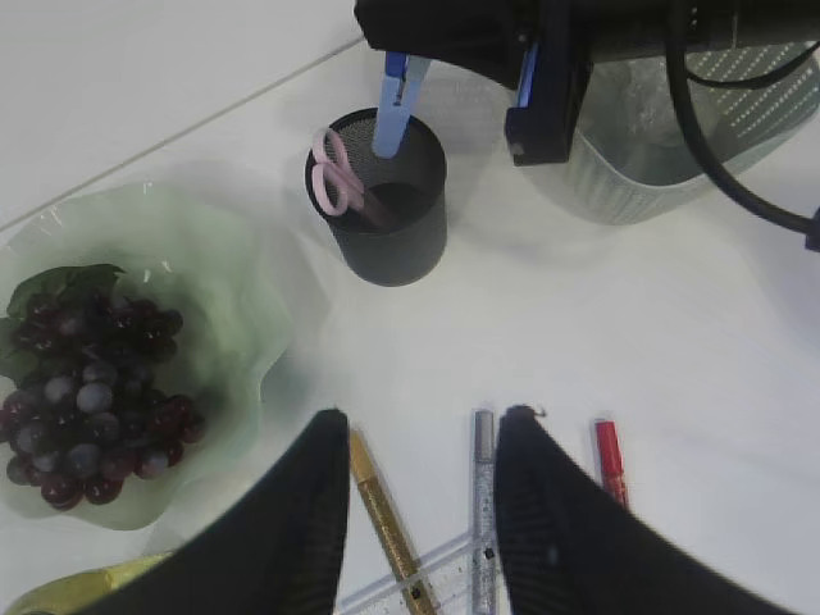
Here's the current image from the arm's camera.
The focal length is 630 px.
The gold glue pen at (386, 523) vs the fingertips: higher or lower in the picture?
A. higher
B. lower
B
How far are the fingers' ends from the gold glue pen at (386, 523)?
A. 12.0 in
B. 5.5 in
A
